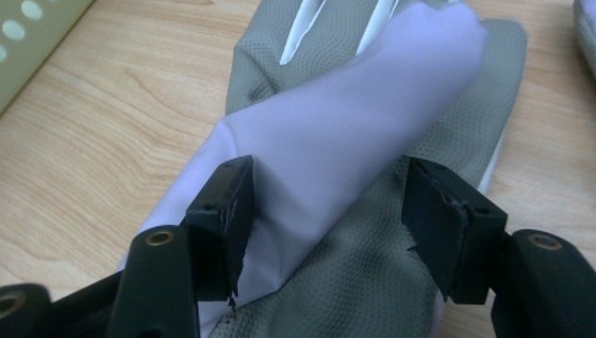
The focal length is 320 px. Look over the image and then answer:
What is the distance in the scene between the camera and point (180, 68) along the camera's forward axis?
0.546ft

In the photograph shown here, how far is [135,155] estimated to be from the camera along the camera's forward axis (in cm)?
14.9

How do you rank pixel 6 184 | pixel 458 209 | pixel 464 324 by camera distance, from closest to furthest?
pixel 458 209 < pixel 464 324 < pixel 6 184

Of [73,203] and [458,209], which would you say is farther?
[73,203]

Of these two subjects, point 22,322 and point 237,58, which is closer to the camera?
point 22,322

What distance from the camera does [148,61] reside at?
0.17 m

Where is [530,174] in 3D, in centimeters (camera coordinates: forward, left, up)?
(11.8, -8.8, -0.2)

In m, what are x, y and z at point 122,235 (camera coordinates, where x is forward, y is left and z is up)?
(0.135, 0.075, -0.029)

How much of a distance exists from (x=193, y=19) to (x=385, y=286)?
17.2 centimetres

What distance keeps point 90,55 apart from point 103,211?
99 millimetres

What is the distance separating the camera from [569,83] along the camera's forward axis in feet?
0.43

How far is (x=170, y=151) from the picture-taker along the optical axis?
0.15 metres

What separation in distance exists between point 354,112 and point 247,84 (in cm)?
6.3

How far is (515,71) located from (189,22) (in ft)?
0.54

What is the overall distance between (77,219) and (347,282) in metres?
0.12

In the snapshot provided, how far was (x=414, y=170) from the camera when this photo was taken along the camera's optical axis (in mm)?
89

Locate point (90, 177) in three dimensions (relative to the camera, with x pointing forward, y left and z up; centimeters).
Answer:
(14.9, 9.8, -0.4)

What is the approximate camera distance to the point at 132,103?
0.532 feet

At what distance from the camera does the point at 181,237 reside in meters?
0.06

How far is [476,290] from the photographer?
70 millimetres

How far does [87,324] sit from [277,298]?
45 millimetres

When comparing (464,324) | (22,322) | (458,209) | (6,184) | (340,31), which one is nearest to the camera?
(22,322)

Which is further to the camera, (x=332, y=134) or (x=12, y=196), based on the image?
(x=12, y=196)
